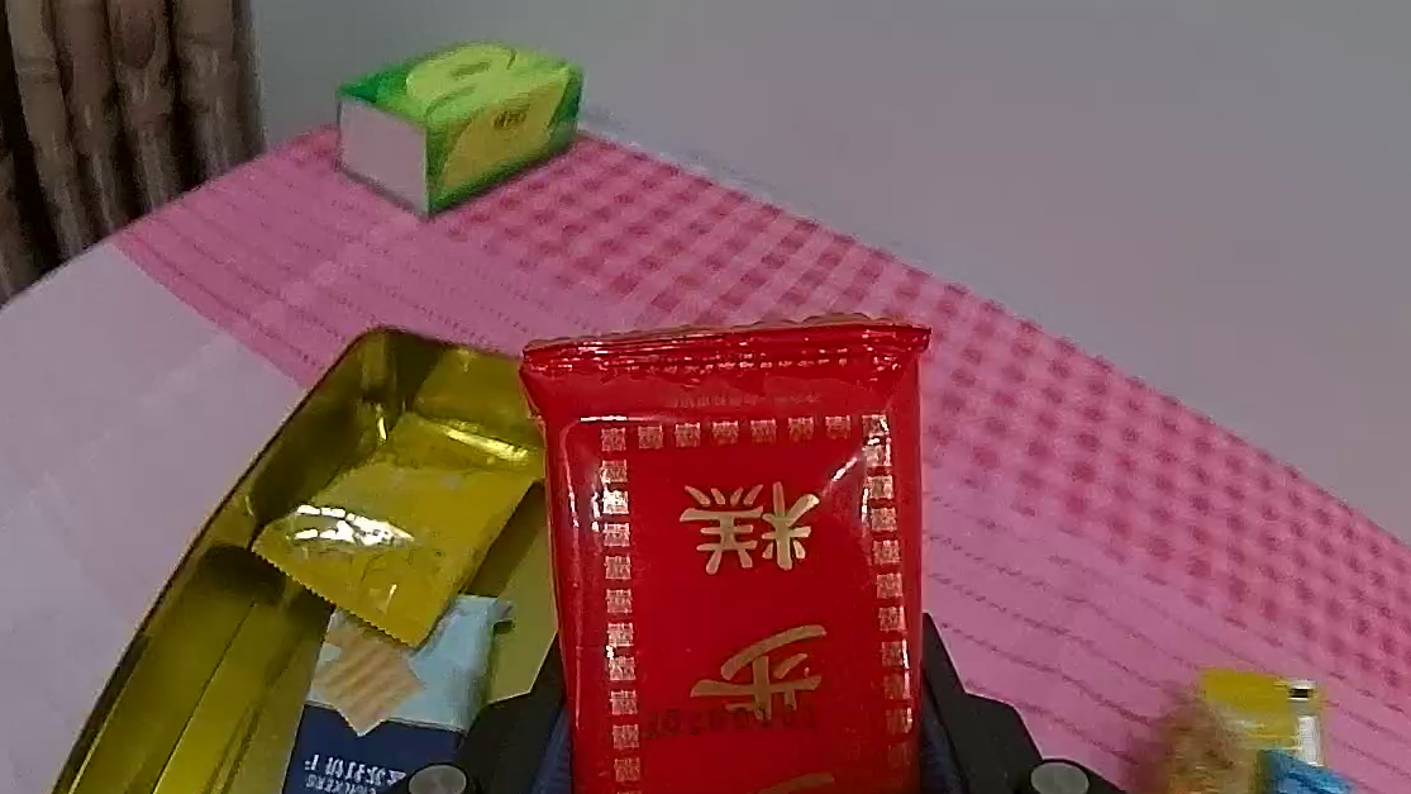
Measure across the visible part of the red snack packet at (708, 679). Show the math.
Real span ≈ 4.6 cm
Edge pixels: (569, 689), (919, 664)
Apparent span = sqrt((919 - 569)^2 + (689 - 664)^2) = 351 px
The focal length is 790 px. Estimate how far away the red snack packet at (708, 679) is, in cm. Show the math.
Depth = focal length * real span / apparent span = 790 * 4.6 / 351 = 10.4 cm
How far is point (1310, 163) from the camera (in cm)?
32.9
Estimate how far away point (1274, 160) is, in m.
0.340
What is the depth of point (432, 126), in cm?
38.5
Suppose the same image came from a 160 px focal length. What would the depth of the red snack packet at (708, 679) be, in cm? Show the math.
Depth = focal length * real span / apparent span = 160 * 4.6 / 351 = 2.1 cm
